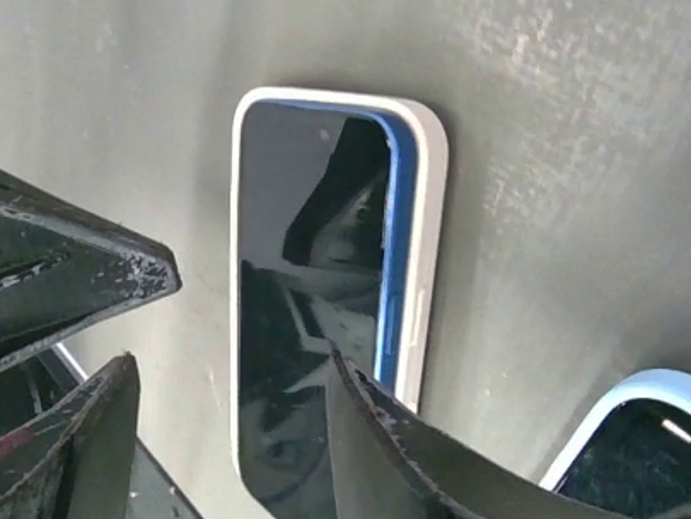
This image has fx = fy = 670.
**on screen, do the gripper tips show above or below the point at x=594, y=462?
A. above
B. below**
A. above

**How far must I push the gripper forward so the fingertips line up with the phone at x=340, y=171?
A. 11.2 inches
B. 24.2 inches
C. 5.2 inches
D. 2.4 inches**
D. 2.4 inches

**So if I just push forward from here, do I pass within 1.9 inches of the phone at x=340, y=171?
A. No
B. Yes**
B. Yes

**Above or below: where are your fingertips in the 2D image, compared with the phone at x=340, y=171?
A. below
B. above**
A. below

